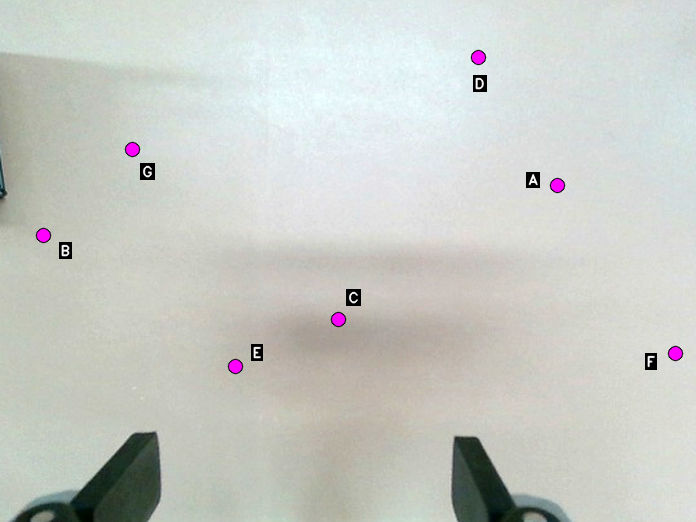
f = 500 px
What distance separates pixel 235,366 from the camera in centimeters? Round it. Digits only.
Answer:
59
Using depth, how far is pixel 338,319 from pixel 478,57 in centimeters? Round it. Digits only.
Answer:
32
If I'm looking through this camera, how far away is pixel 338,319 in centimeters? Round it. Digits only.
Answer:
58
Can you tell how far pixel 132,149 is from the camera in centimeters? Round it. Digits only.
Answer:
54
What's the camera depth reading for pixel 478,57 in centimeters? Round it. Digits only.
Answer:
52
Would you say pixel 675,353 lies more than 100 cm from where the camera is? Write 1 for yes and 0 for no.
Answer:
0
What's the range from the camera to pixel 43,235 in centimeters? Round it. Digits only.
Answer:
56
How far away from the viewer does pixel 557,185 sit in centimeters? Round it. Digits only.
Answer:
55
